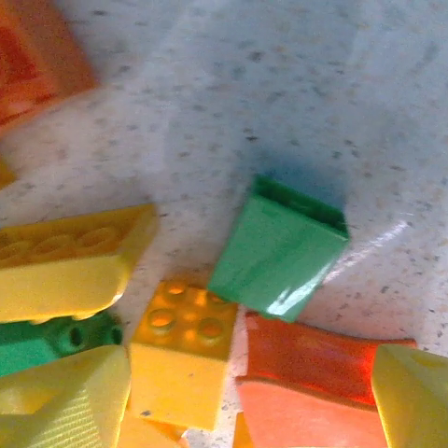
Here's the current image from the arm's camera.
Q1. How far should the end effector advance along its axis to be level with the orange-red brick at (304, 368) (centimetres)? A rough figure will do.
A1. 2 centimetres.

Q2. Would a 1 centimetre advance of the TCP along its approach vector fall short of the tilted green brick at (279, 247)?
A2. Yes.

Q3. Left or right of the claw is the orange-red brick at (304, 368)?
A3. Right.

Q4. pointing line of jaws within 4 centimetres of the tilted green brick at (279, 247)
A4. Yes.

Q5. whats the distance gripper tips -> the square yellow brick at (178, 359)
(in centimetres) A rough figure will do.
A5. 3 centimetres.

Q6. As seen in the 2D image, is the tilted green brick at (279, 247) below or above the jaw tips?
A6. Above.

